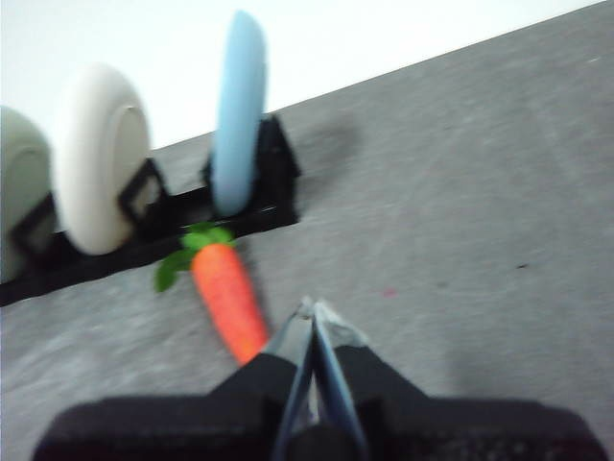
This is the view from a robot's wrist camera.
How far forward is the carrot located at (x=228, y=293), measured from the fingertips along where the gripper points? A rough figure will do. 17cm
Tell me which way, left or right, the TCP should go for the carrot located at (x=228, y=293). Left
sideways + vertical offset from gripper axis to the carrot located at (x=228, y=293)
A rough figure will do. Left 6cm, down 9cm
